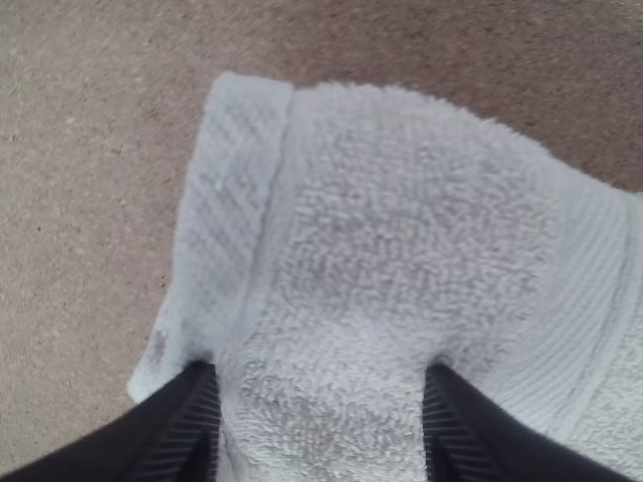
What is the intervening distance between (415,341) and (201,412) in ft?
0.228

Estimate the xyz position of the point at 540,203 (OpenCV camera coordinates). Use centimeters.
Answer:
(5.9, -1.4, 14.4)

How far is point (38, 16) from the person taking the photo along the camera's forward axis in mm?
130

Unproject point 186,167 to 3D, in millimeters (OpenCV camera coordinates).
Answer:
(-38, -23, 143)

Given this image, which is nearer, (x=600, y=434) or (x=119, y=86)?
(x=119, y=86)

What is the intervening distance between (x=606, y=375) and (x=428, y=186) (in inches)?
3.45

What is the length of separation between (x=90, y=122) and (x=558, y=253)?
0.453 feet

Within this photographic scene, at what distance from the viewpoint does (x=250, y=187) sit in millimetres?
143

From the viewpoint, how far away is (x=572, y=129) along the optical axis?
14.2cm

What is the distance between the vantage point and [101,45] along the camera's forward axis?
0.439 feet

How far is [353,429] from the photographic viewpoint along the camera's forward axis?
153 millimetres

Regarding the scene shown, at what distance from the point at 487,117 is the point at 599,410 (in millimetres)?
103

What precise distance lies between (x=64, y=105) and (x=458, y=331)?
0.130 meters

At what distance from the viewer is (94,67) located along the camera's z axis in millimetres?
135

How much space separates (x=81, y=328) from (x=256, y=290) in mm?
59

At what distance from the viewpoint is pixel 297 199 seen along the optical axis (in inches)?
5.60

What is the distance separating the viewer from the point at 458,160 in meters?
0.141

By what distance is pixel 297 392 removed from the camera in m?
0.151

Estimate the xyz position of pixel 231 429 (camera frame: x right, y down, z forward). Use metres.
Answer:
(-0.028, 0.051, 0.151)
